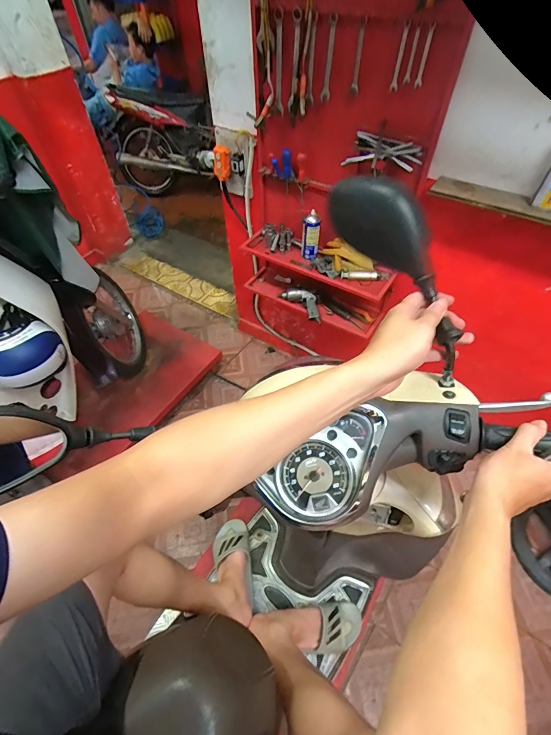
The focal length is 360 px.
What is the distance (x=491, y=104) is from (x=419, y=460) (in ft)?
3.164

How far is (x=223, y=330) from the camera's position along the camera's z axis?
2153 mm

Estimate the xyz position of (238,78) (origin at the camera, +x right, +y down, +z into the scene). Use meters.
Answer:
(-0.127, -0.992, 1.233)

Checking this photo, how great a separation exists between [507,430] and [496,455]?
4.4cm

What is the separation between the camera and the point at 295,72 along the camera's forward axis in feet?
3.388

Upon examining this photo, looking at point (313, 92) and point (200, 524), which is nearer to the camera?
point (313, 92)

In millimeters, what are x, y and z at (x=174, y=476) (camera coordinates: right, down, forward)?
(-89, 96, 316)

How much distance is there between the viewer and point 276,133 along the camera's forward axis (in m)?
1.184

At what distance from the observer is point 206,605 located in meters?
0.792

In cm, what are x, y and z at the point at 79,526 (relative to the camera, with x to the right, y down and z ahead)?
(-15.0, 12.2, 27.5)

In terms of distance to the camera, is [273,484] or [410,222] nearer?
[410,222]

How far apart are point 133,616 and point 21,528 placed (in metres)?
1.446

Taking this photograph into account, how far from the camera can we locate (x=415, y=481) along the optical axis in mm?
550

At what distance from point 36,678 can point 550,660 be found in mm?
1518

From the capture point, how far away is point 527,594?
132.6cm

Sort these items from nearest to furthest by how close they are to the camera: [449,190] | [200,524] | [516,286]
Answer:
[449,190]
[516,286]
[200,524]

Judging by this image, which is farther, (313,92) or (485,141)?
(313,92)

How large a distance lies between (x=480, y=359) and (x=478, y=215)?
521 mm

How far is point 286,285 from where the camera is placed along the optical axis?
1645 millimetres

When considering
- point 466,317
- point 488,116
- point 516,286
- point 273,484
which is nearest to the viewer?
point 273,484

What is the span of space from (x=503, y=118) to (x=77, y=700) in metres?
1.454

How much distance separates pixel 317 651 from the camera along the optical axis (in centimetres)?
88.2

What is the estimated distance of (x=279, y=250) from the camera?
1.425 metres
